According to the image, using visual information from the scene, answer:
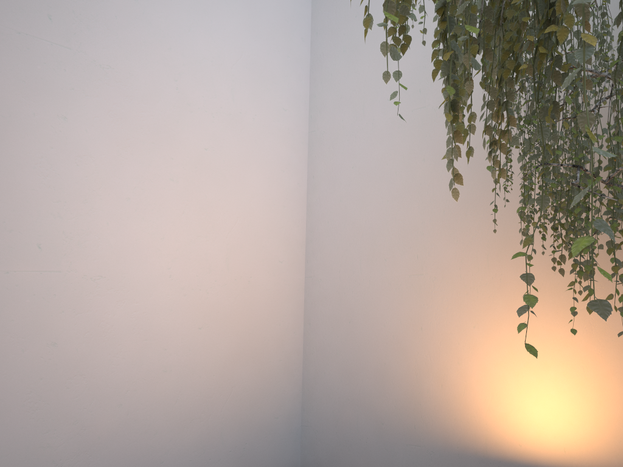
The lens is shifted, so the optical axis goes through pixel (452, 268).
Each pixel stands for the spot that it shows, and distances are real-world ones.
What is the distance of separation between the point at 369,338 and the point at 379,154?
1010 mm

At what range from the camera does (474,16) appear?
0.80m

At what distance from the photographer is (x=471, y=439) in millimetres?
2465

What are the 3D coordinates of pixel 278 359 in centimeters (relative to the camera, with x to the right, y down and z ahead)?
(-99, 51, 289)

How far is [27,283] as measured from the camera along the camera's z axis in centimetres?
189

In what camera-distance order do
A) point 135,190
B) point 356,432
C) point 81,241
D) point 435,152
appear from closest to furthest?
point 81,241
point 135,190
point 435,152
point 356,432

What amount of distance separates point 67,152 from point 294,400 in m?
1.68

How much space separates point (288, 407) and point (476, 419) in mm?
1170

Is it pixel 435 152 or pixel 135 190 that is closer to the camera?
pixel 135 190

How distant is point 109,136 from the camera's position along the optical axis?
214 centimetres

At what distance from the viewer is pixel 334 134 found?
2993 millimetres

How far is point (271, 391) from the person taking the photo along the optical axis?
284 cm

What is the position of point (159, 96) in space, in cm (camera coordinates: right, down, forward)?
(-136, -78, 232)

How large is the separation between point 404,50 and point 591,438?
1.80m

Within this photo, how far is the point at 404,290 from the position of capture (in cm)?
270

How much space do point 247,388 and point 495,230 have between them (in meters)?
1.86

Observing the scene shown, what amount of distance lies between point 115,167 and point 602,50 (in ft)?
6.49

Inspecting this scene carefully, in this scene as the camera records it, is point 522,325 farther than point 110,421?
No

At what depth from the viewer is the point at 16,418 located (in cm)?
185

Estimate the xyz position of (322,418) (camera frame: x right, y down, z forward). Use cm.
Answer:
(-75, 87, 295)

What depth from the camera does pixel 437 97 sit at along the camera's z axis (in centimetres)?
265

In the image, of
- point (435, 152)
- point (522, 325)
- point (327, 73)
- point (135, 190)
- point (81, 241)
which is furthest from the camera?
point (327, 73)
